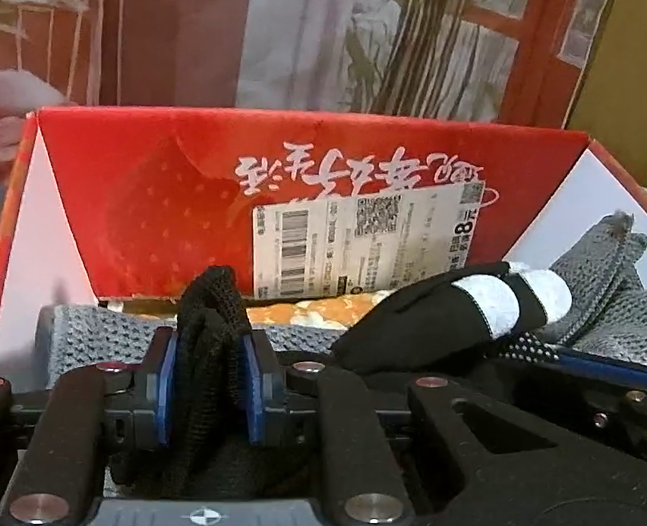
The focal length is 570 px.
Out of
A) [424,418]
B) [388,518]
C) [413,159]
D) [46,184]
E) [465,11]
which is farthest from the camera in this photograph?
[465,11]

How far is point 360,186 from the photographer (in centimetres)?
27.1

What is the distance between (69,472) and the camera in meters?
0.064

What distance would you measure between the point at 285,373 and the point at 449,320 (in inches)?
4.05

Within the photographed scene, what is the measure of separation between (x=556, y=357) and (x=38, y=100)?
44.8 centimetres

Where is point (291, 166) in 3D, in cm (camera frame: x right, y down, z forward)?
(-1.4, -4.4, 25.3)

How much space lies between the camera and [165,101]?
476mm

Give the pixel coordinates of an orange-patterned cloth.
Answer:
[316, 312]

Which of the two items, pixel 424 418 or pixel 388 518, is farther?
pixel 424 418

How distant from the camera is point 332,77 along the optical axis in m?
0.504

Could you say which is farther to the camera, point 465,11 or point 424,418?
point 465,11

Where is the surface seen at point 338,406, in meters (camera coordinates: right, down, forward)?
(0.003, 0.023, 0.090)

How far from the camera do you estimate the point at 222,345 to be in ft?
0.446

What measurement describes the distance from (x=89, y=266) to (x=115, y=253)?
0.016m

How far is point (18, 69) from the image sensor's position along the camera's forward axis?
40.7 centimetres

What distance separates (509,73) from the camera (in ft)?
1.783

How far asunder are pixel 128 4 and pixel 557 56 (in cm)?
43.8

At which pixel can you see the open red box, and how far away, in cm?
[368, 159], 26.2 cm

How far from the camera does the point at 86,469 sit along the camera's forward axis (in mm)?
65
